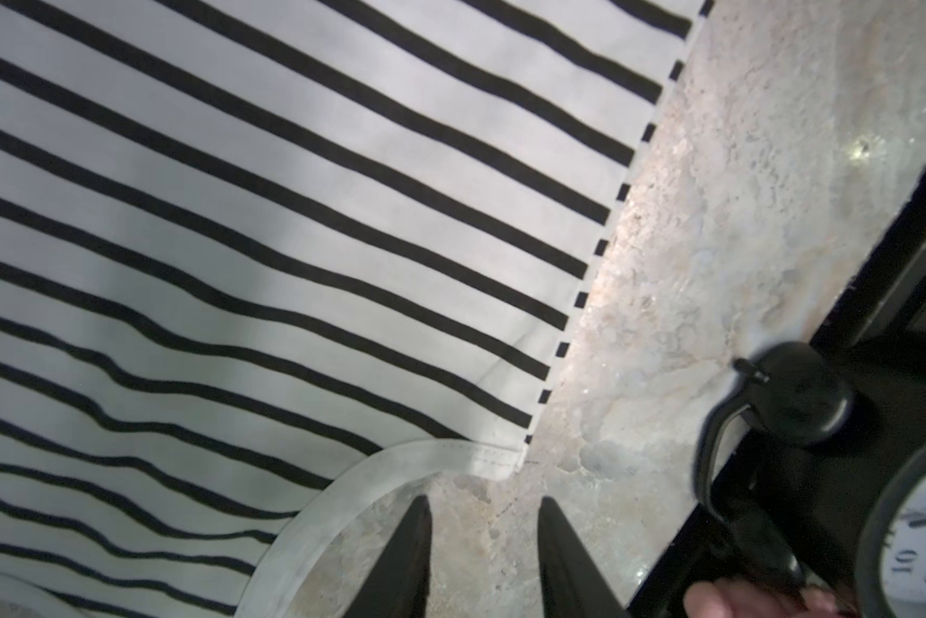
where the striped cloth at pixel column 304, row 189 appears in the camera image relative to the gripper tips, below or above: above
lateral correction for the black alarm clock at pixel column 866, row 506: right
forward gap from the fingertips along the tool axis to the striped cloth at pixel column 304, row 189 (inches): 2.4
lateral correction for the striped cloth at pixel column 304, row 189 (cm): 5.7 to the left
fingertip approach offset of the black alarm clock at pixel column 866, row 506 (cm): 1.3
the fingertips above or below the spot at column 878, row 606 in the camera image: above
